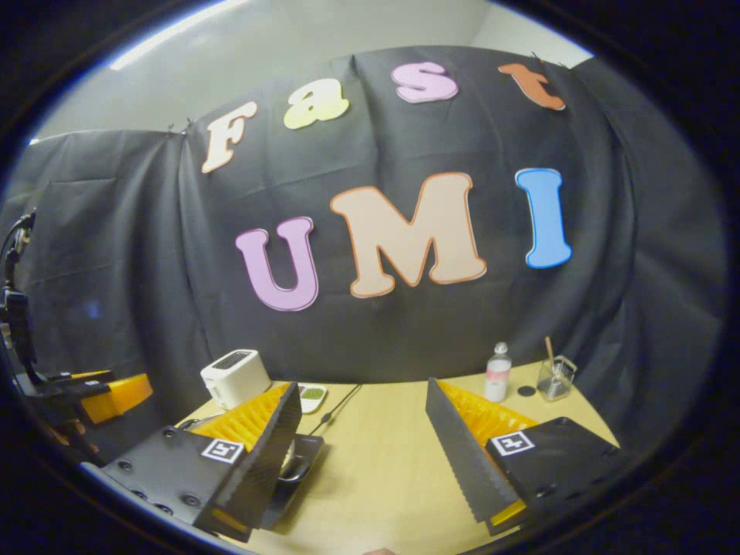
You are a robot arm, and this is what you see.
**Question:** How far away does the point at (444,438) sit from the point where this was shot?
**Answer:** 98 millimeters

**Question:** How far away does the point at (184,226) sit from the point where this was shot?
**Answer:** 699 millimeters

**Question:** How far away does the point at (264,247) sit from the point where this was shot?
**Answer:** 665 millimeters

**Question:** How far away does the point at (516,270) sit from the point where this was shot?
**Answer:** 591 millimeters

**Question:** How far away does the point at (393,173) sit from the point where this was shot?
**Answer:** 591 millimeters

**Question:** How far away does the point at (148,311) sit from the point where this was shot?
**Answer:** 675 millimeters

**Question:** Tell me how far into the scene the point at (425,448) sits, measured from the camera.
**Answer:** 409 millimeters

**Question:** How much is the distance from the point at (516,270) to the point at (444,438)?
**Answer:** 623 millimeters

